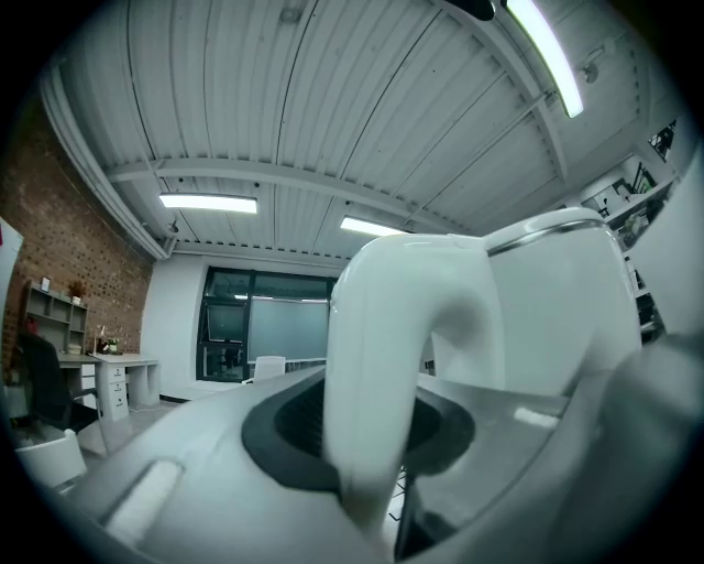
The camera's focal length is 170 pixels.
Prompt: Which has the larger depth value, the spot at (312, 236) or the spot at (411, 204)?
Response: spot at (312, 236)

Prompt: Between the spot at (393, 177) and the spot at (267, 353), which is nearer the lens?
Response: spot at (393, 177)

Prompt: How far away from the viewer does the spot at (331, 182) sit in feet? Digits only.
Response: 5.4

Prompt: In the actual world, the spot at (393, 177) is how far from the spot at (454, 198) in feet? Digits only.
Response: 3.3

